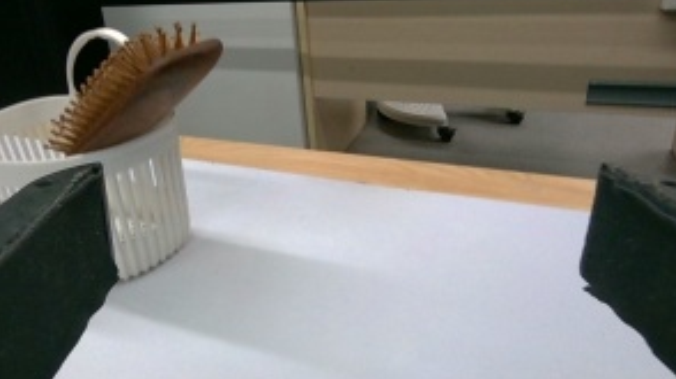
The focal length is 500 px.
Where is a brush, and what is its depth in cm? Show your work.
Location: (143, 79)
Edges: (103, 62), (160, 118)
Size in pixels = √((160 − 103)² + (118 − 62)²) = 80 px
Actual size ≈ 4.6 cm
Depth = focal length × actual size / size in pixels = 500 × 4.6 / 80 = 28.8 cm
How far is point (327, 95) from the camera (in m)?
1.61
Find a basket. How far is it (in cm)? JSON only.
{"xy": [136, 212], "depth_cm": 33.0}
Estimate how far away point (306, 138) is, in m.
1.67
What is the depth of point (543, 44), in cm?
128.1
